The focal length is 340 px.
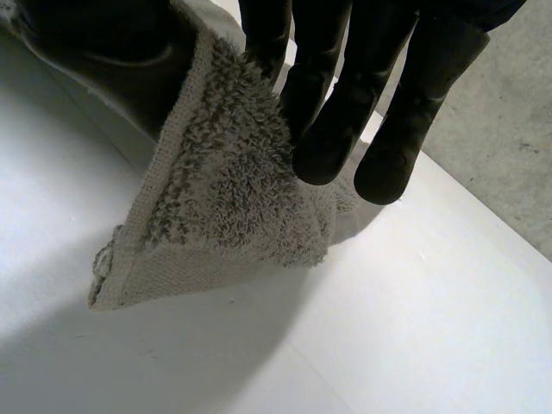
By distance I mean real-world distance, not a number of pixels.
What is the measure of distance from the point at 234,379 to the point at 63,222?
9.2 cm

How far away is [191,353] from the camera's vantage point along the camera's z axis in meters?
0.129

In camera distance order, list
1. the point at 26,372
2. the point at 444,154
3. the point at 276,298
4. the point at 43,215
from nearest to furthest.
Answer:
the point at 26,372 < the point at 43,215 < the point at 276,298 < the point at 444,154

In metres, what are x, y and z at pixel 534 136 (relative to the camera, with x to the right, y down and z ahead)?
(0.405, -0.105, 0.521)

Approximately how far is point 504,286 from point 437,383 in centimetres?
20.8

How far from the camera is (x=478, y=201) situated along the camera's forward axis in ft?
1.875

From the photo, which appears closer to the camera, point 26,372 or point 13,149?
point 26,372

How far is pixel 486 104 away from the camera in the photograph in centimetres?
54.1

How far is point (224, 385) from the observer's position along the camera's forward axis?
0.419 feet

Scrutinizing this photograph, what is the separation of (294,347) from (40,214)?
0.122 m

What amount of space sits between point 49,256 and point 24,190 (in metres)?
0.033

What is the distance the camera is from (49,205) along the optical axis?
13.8 cm

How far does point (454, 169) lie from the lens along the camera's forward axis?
0.590 m

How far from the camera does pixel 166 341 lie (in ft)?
0.415

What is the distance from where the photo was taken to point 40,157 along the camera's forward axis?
150 millimetres

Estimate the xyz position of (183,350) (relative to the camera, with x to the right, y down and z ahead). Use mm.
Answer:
(-34, 55, 128)

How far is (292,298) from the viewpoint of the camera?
0.578 ft

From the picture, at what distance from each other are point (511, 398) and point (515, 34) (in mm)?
511

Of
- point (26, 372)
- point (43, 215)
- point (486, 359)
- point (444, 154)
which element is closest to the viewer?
point (26, 372)

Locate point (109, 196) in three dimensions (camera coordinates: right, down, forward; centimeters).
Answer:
(-7.5, -0.4, 15.5)

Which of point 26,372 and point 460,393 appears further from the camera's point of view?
point 460,393

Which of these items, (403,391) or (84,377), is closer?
(84,377)

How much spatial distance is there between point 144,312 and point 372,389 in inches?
4.56
